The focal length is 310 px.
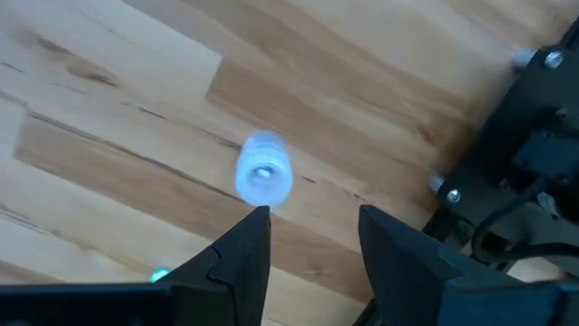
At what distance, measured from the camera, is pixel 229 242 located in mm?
75

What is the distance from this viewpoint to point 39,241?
238mm

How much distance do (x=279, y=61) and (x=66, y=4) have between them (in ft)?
0.44

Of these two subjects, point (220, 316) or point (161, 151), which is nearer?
point (220, 316)

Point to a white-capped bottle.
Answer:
(263, 171)

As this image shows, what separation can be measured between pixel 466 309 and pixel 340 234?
0.693ft

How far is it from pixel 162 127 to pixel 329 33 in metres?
0.13

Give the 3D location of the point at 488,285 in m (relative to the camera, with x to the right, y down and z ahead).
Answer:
(0.036, 0.022, 0.056)

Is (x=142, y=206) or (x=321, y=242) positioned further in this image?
(x=321, y=242)

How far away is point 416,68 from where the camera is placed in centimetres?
22.1

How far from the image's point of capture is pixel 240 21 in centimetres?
20.2

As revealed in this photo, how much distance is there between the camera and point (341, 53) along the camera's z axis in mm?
214

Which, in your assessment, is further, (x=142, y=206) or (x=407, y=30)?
(x=142, y=206)

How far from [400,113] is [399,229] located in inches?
6.47

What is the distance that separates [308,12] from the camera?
0.667 feet

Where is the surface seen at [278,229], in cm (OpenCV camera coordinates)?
(-0.9, 5.4, 25.3)

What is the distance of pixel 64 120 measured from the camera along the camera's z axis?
212mm

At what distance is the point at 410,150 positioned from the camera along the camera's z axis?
0.24 meters
